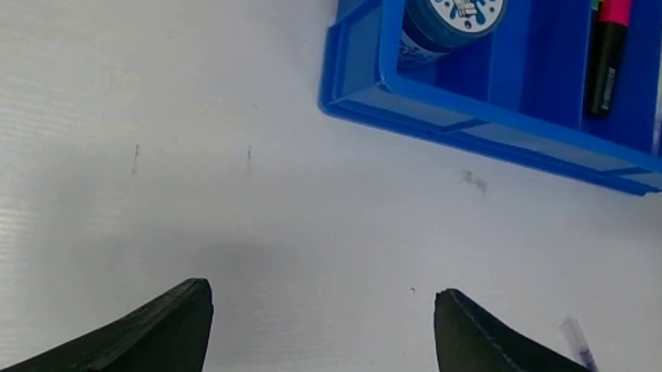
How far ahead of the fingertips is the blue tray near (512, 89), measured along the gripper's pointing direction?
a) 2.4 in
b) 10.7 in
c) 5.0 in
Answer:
b)
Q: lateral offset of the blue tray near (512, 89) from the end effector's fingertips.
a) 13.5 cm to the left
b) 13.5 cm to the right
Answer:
b)
